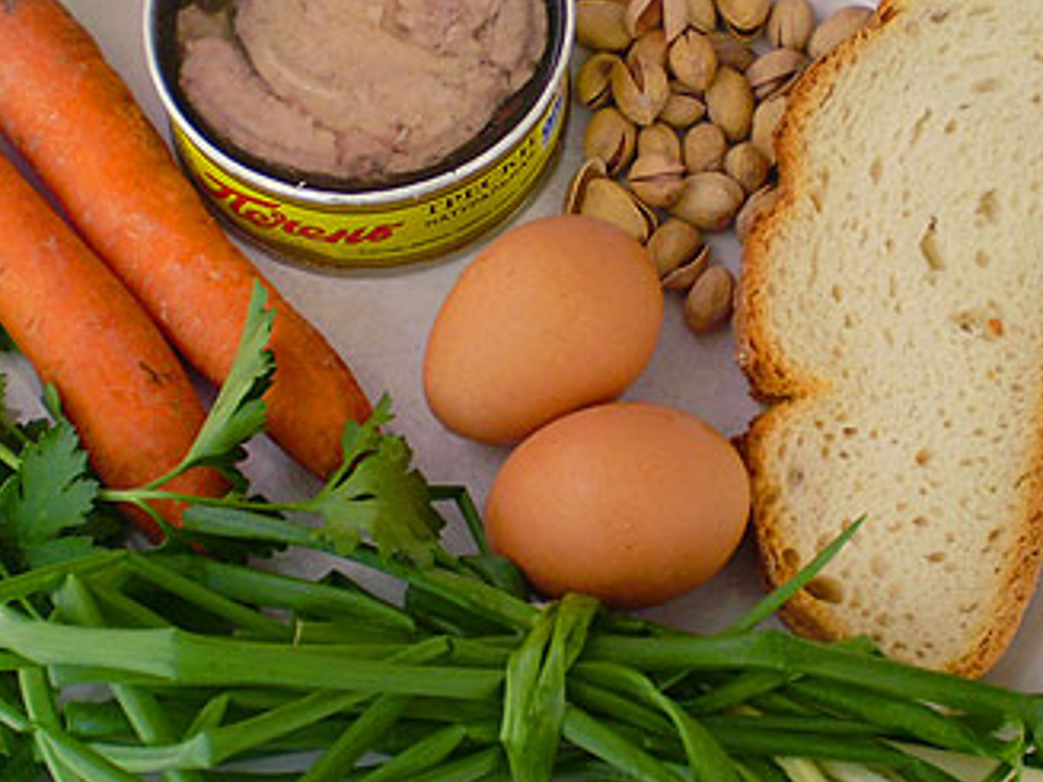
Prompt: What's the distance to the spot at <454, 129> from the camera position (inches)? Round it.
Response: Maybe 20 in.

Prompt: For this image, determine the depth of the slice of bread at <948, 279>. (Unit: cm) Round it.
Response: Its depth is about 52 cm.

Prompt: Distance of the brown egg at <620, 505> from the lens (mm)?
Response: Looks like 474 mm.

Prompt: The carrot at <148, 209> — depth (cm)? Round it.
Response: The carrot at <148, 209> sits about 53 cm away.

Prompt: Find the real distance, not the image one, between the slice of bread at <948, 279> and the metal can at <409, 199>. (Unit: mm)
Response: Straight line: 116 mm.

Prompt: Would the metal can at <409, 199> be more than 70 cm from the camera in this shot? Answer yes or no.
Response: no

